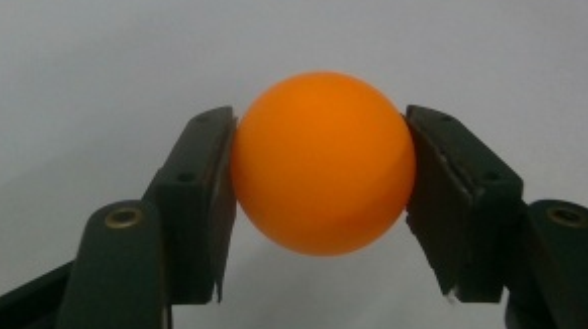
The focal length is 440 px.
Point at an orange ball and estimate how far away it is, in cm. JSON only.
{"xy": [322, 164], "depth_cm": 7.3}
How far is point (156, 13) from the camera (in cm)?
21.1
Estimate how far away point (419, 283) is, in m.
0.166
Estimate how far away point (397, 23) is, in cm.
23.9
